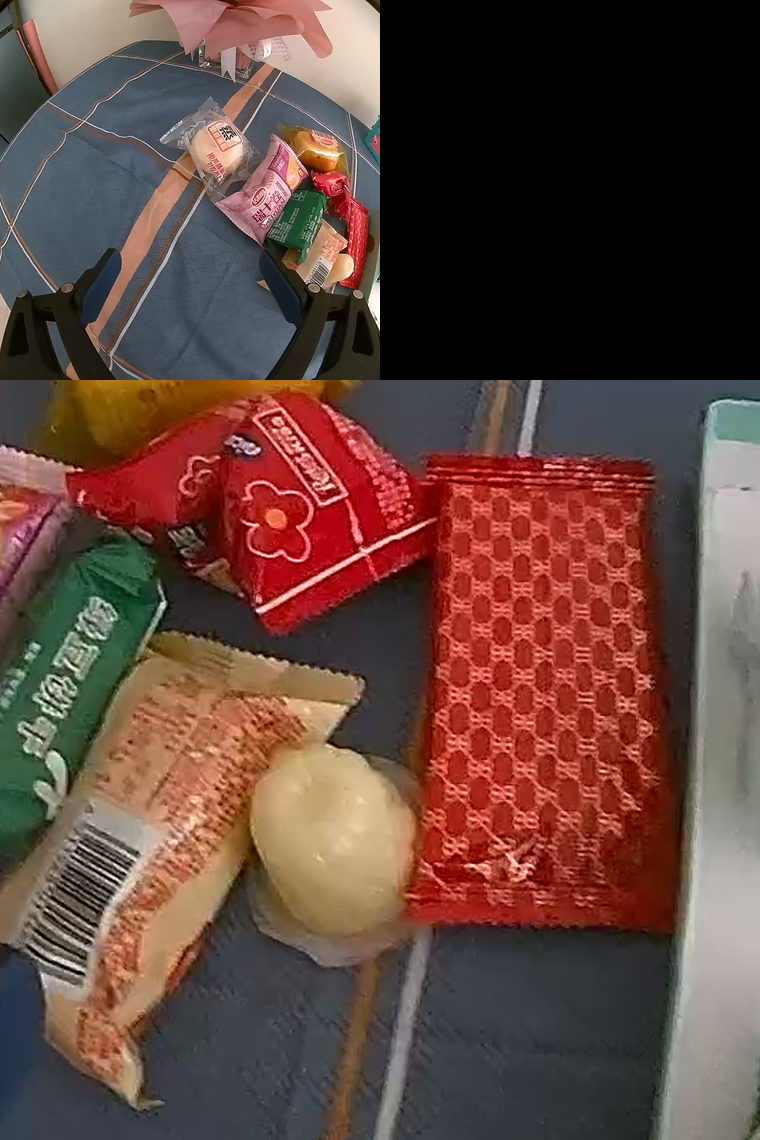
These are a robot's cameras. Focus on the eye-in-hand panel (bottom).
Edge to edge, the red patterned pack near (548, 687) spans 5.5 cm.
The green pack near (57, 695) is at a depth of 18.3 cm.
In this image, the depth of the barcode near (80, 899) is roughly 16.0 cm.
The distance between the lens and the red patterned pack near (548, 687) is 19.4 cm.
